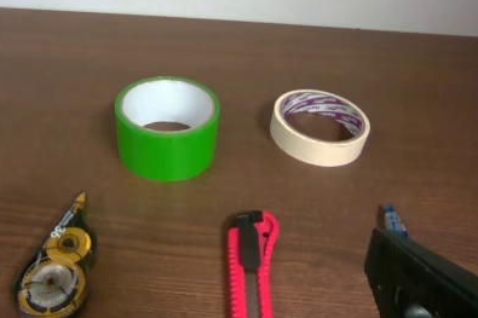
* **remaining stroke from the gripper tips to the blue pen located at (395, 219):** 16.5 cm.
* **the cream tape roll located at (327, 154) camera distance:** 34.8 cm.
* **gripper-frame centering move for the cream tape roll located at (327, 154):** Right by 12.7 cm and down by 11.4 cm.
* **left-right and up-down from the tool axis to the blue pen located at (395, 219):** Right by 16.2 cm and down by 13.4 cm.
